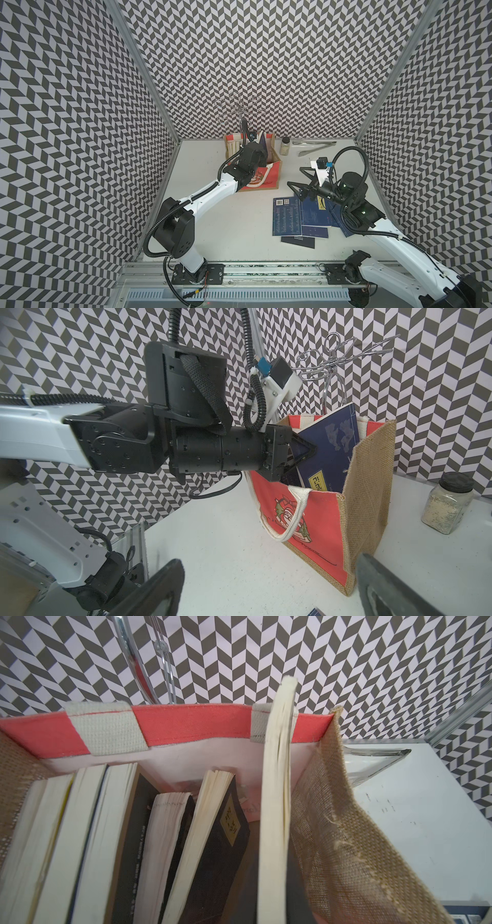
Measured from the fingertips, the loose handle at pixel (298, 511) is 0.140 m away.
Measured from the fingertips, the canvas bag at pixel (319, 521) is 0.180 m away.
